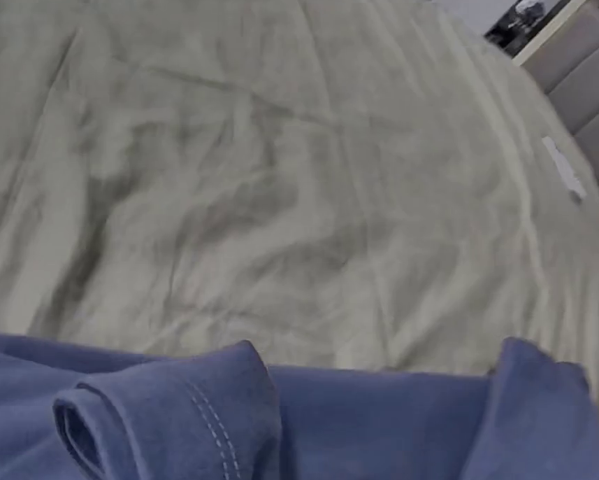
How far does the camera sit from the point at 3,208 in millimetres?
143

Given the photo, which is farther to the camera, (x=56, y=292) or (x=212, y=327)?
(x=212, y=327)

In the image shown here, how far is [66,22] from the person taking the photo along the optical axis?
0.228 metres

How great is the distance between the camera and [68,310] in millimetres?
138

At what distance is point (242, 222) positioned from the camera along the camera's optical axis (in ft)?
0.680

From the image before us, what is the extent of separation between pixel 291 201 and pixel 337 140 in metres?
0.086

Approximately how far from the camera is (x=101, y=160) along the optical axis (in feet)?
0.600

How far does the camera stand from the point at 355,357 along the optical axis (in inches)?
7.96

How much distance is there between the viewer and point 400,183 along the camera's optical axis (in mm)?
309

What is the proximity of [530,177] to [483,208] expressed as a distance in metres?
0.226

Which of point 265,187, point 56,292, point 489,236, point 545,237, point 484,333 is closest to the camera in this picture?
point 56,292

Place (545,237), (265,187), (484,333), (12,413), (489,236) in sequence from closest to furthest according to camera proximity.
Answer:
(12,413) → (265,187) → (484,333) → (489,236) → (545,237)

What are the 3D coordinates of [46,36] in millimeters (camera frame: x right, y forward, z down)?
(-157, 212, -147)

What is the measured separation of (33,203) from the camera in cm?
15.2

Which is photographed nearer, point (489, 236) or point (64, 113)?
point (64, 113)

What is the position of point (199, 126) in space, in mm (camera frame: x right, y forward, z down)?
(-57, 229, -69)

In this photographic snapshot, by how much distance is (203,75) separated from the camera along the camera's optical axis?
0.847ft

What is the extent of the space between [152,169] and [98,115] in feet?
0.156

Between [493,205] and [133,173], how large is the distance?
354 millimetres

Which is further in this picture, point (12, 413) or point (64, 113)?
point (64, 113)

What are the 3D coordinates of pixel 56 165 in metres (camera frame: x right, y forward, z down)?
(-0.114, 0.168, -0.041)

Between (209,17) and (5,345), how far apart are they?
307mm
